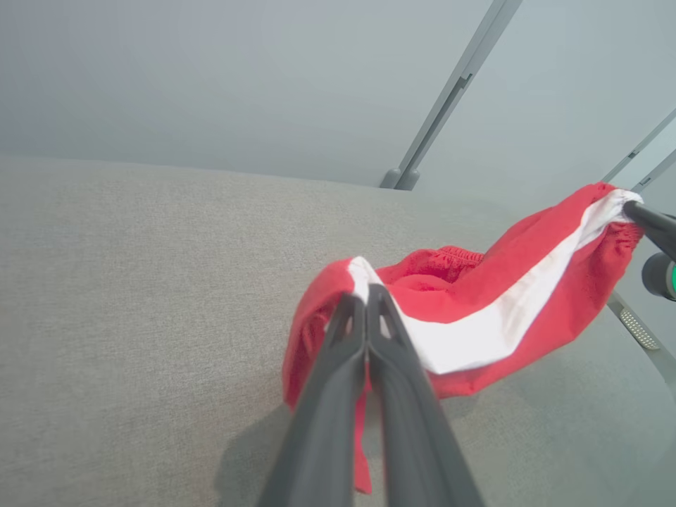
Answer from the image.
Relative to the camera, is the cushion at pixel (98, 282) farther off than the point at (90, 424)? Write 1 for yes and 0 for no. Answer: 1
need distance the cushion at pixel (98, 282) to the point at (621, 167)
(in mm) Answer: 1607
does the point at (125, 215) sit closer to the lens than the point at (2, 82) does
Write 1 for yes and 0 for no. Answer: 1
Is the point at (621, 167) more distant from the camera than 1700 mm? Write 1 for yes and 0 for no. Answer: 0
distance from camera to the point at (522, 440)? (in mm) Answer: 323
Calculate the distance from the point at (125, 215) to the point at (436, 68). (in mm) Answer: 645
